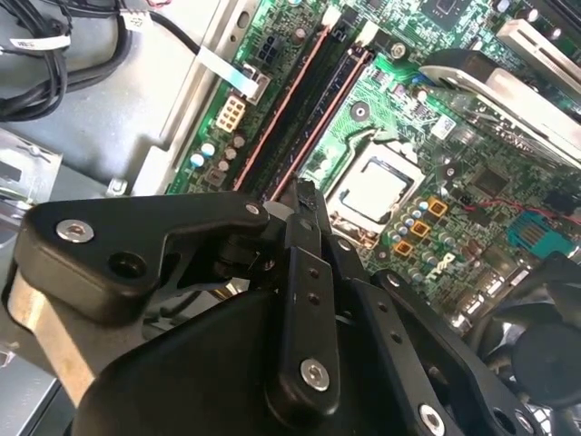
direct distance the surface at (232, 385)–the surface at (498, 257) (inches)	10.4
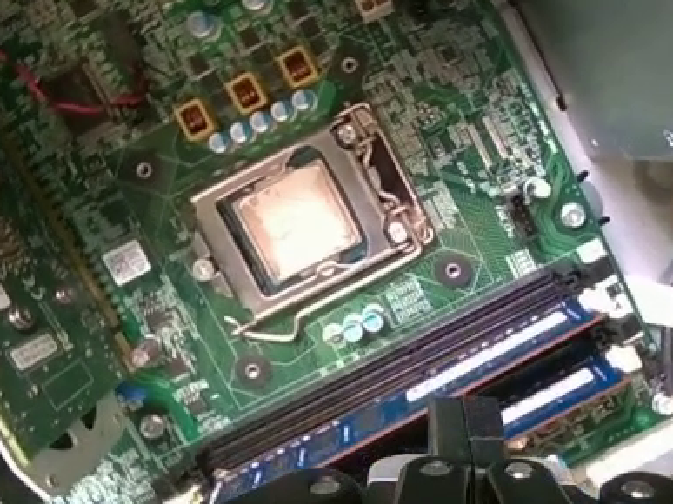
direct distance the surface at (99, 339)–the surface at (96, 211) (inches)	1.7
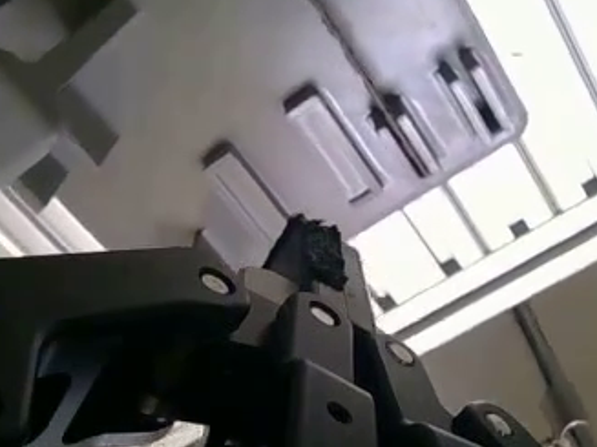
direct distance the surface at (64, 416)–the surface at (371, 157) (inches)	10.3
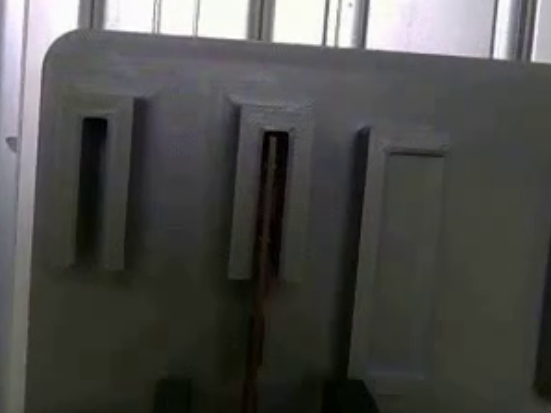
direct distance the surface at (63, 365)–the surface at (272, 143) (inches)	2.8
